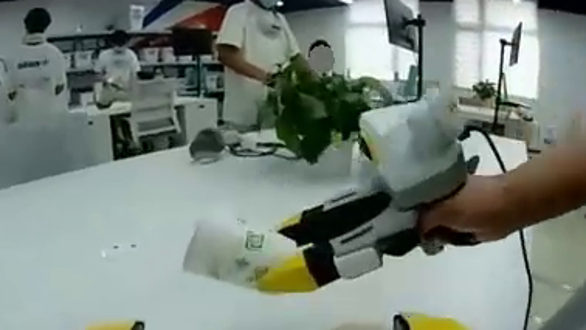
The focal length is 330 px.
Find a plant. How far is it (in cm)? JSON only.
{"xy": [315, 107], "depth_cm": 79.1}
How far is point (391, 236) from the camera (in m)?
0.22
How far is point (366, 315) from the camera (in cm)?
38.3
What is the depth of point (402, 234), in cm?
22.1
